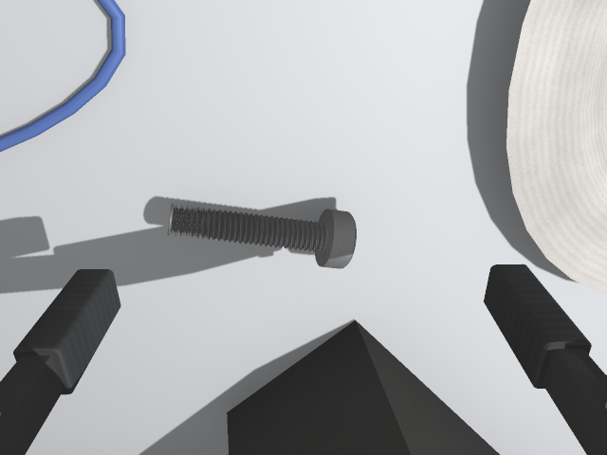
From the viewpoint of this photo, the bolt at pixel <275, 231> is 17 cm away.
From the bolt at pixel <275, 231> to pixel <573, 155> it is 12 cm.
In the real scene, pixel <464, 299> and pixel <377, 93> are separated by 12 cm, point to point.
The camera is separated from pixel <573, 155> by 18 cm.
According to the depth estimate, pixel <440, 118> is 18 cm from the camera.
